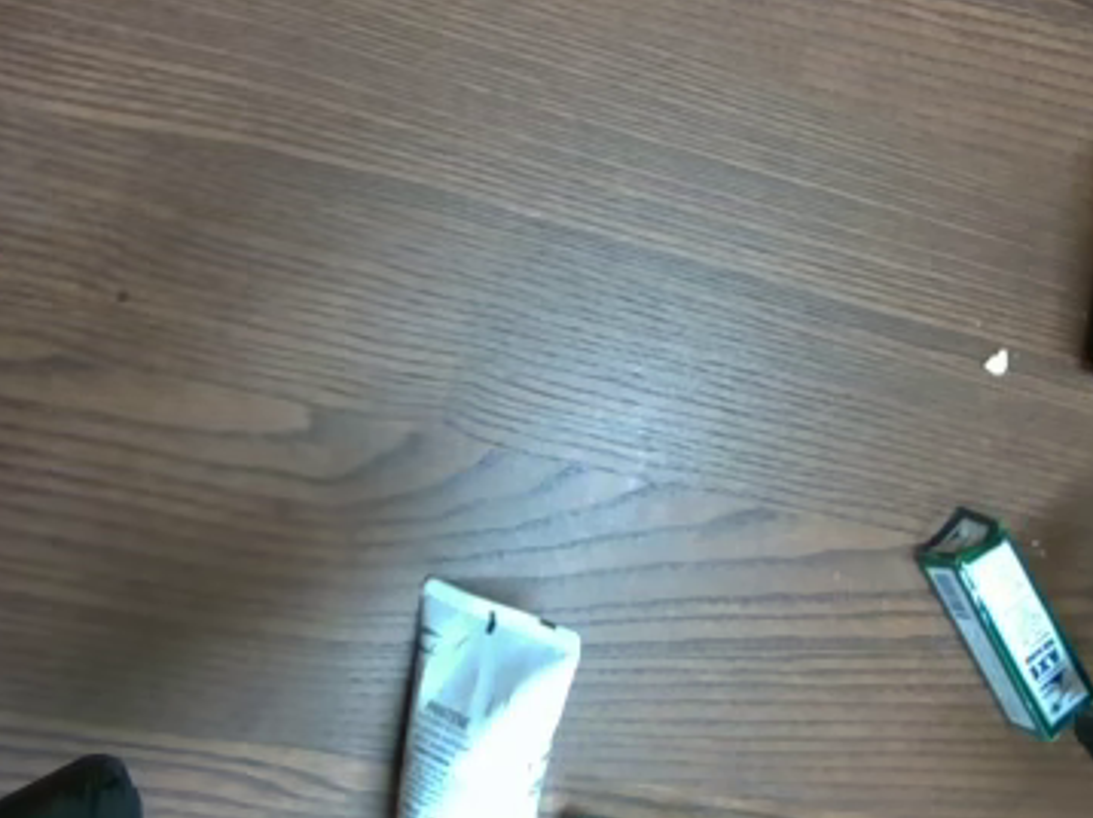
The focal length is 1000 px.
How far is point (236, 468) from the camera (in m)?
0.352
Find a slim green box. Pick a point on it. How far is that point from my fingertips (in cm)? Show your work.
Where the fingertips would meet: pixel (633, 815), depth: about 9.5 cm
Slim green box: pixel (981, 578), depth: about 40.8 cm
Ahead = object depth - fingertip depth = 40.8 - 9.5 = 31.3 cm
Right of the fingertips: about 14.0 cm
Down from the fingertips: about 1.3 cm
Distance = sqrt(ahead^2 + right^2 + down^2) = sqrt(31.3^2 + 14.0^2 + 1.3^2) = 34.3 cm
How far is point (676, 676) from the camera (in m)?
0.400
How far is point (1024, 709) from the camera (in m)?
0.426
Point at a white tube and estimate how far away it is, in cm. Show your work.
Location: (499, 657)
Edge pixels: (400, 792), (536, 808)
Size in pixels = sqrt((536 - 400)^2 + (808 - 792)^2) = 137 px
Physical size: about 4.7 cm
Distance from the camera = focal length * physical size / size in pixels = 1000 * 4.7 / 137 = 34.3 cm
